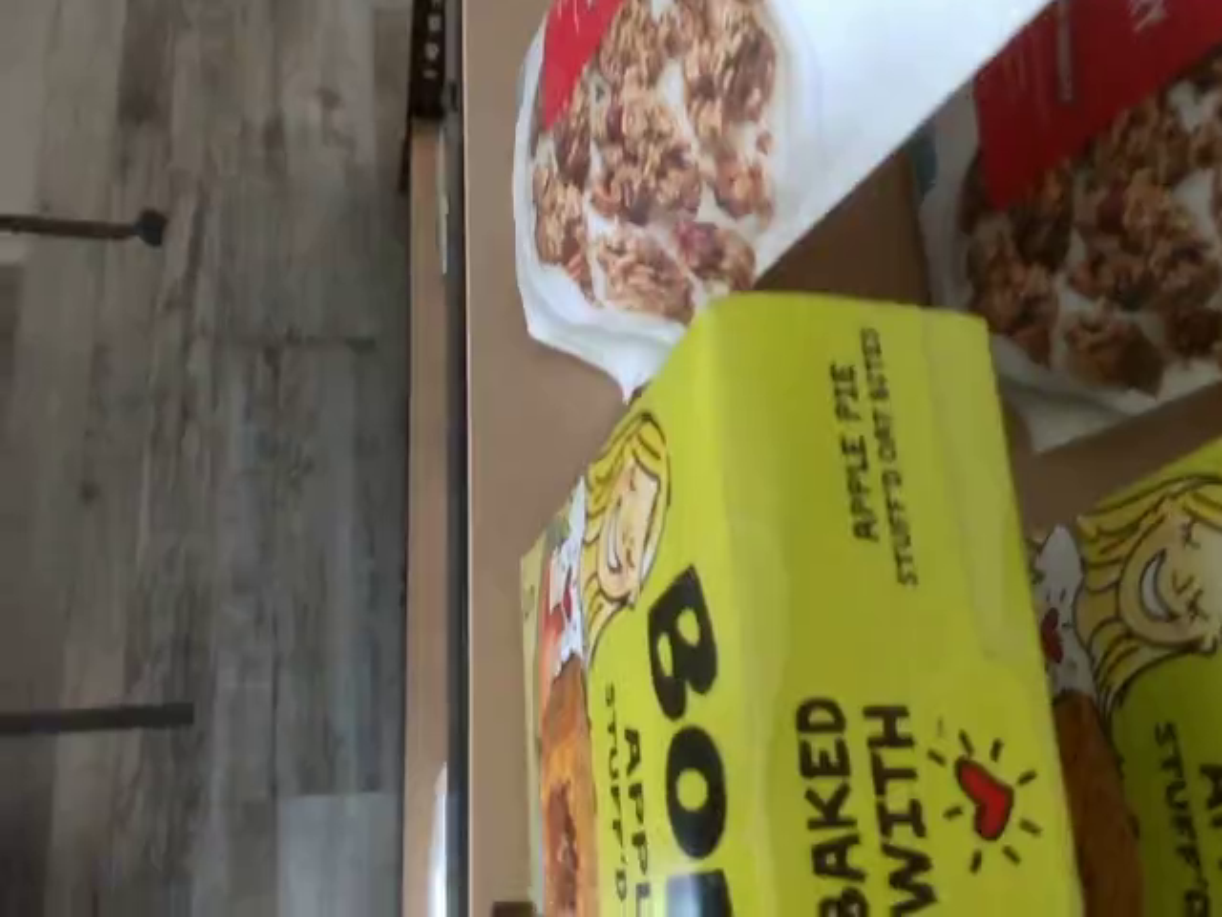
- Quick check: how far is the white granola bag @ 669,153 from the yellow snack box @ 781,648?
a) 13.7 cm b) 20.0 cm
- a
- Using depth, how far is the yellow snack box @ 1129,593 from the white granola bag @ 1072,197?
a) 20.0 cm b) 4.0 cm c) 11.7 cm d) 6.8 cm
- c
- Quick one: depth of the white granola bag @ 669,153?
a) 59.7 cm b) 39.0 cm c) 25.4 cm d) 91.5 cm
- c
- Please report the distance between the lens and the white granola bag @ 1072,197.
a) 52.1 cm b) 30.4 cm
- b
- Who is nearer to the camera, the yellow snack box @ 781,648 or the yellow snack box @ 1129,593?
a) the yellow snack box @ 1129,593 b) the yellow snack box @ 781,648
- b
